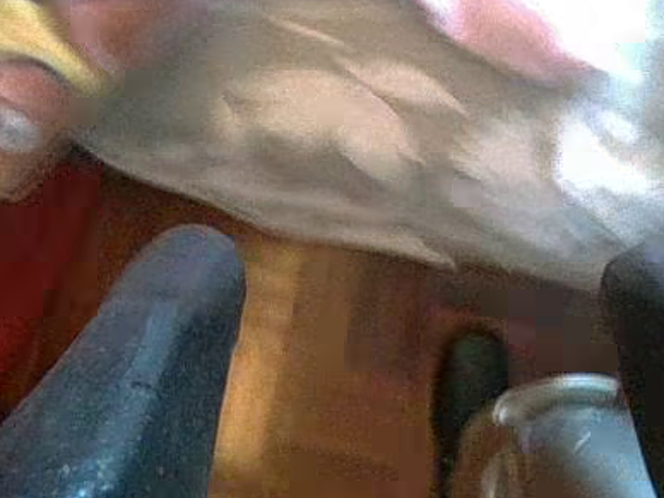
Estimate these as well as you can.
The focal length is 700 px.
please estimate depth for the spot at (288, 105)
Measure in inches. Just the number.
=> 10.8
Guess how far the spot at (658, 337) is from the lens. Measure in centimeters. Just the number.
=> 8.4
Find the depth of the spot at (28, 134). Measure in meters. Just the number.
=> 0.236
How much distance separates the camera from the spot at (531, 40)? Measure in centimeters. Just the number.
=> 22.8
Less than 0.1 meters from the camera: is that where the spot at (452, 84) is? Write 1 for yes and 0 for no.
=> 0
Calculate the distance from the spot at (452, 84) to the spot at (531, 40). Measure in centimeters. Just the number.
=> 3.0
